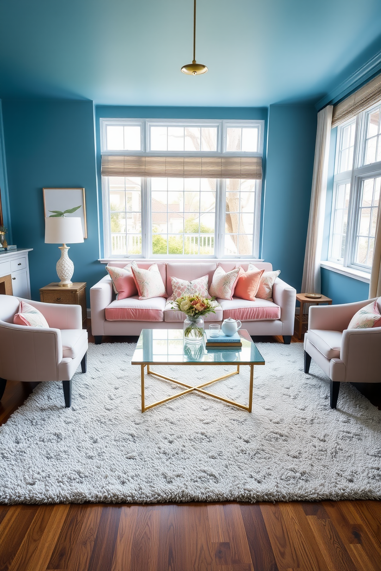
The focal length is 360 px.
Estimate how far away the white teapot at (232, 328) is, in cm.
289.5
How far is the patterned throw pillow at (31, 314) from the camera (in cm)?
280.3
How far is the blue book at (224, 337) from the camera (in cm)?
281.4
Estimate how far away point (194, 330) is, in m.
2.939
